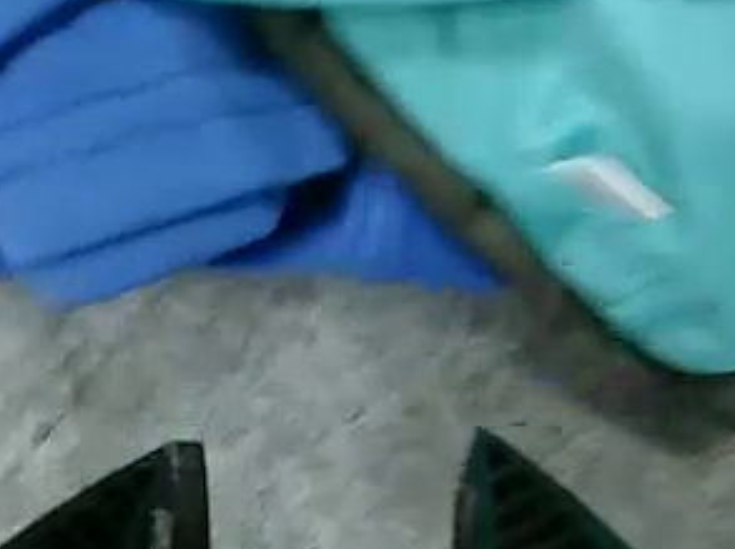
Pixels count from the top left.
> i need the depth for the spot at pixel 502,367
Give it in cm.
20.0 cm or so.
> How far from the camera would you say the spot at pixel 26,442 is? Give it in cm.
Estimated at 19.0 cm.
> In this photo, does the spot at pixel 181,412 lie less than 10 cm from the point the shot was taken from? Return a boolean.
false
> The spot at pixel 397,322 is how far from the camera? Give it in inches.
7.7 in.
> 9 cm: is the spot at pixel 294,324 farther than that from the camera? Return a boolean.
true
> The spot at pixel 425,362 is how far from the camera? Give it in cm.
Around 19.8 cm.
